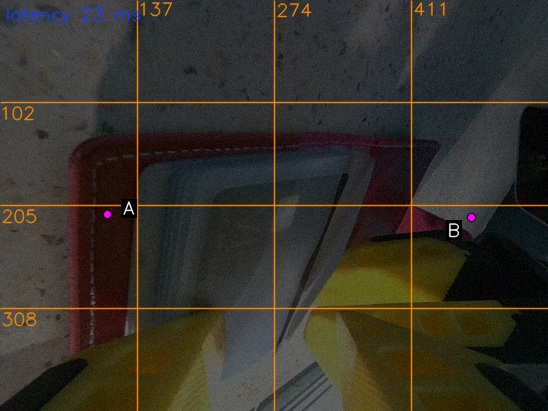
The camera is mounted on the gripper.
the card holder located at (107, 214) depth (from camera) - 65 millimeters
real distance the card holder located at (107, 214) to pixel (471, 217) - 454 millimeters
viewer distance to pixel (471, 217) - 419 millimeters
